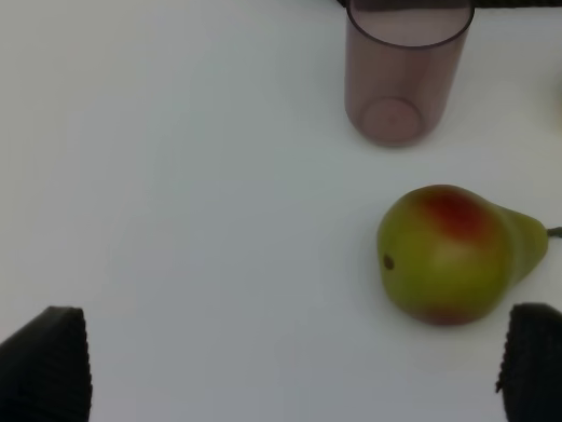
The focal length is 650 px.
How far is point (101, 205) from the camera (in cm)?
35.6
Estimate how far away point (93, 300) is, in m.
0.327
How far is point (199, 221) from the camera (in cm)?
34.9
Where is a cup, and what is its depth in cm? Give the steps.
Position in the image: (411, 12)
Edge pixels: (347, 38), (454, 71)
Apparent size = √((454 - 347)² + (71 - 38)²) = 112 px
Real size ≈ 5.5 cm
Distance from the camera = focal length · real size / apparent size = 650 · 5.5 / 112 = 31.9 cm
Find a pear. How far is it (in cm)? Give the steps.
Position in the image: (454, 249)
Edge pixels: (379, 230), (516, 283)
Apparent size = √((516 - 379)² + (283 - 230)²) = 147 px
Real size ≈ 6.3 cm
Distance from the camera = focal length · real size / apparent size = 650 · 6.3 / 147 = 27.9 cm
